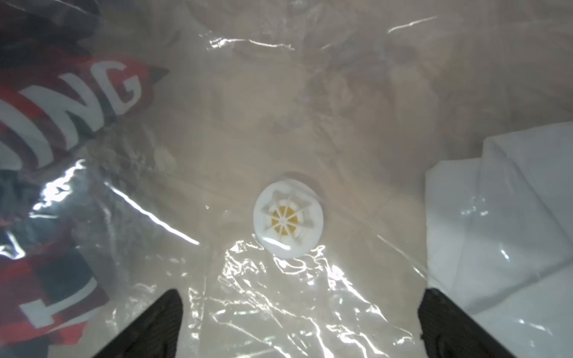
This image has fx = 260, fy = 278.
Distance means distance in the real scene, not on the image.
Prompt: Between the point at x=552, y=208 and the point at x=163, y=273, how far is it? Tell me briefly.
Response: It's about 0.285 m.

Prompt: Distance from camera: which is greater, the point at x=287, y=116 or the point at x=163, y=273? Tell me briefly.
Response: I think the point at x=163, y=273.

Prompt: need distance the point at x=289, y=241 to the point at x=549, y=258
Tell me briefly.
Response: I'd say 0.162 m.

